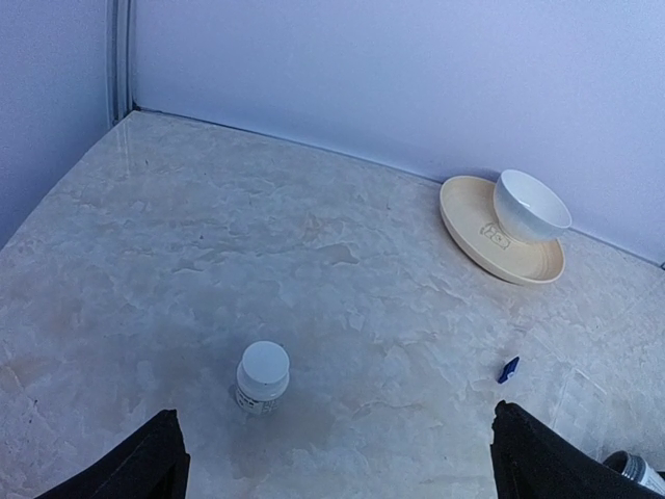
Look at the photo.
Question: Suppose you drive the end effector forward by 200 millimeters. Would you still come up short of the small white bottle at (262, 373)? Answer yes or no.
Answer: No.

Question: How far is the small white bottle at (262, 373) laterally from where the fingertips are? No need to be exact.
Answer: Left by 0.04 meters.

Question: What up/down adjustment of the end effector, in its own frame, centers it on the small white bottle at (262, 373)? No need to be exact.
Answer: Down by 0.07 meters.

